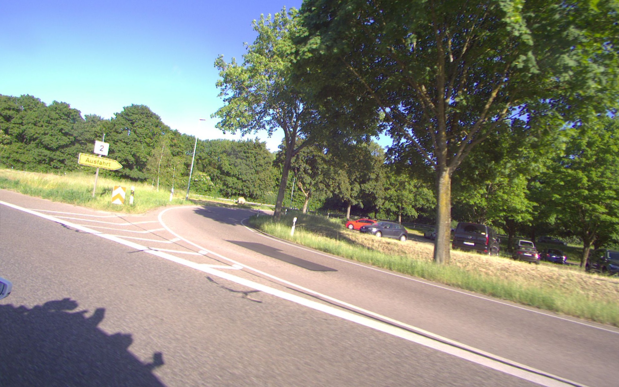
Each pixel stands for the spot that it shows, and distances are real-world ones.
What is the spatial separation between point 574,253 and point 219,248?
5760 cm

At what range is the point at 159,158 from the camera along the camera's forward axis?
46518mm

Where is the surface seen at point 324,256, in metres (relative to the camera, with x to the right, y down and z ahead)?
(0.51, 1.93, 11.87)

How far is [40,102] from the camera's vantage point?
67.9 m

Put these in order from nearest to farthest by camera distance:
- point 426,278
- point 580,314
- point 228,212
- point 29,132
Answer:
point 580,314, point 426,278, point 228,212, point 29,132

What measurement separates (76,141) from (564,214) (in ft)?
271

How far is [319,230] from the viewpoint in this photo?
19.5 metres

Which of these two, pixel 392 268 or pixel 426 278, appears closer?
pixel 426 278

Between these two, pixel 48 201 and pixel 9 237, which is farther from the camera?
pixel 48 201

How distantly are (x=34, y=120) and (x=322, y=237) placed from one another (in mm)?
71625

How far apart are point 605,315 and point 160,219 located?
15.3 m

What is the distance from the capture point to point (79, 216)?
444 inches

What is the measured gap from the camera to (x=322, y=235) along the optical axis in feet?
59.9

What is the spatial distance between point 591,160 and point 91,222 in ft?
115

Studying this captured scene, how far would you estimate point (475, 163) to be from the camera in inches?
591

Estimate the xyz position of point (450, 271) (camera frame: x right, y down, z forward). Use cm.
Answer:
(427, 204, 974)

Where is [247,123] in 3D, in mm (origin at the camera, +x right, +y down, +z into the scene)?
(-4100, -4874, 20510)

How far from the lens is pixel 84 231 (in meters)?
8.59

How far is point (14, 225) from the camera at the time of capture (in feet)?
26.5

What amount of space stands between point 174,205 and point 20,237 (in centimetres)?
1950

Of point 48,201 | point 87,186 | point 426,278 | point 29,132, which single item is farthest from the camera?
point 29,132

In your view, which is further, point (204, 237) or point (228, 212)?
point (228, 212)

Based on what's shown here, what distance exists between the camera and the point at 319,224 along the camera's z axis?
22.1 metres
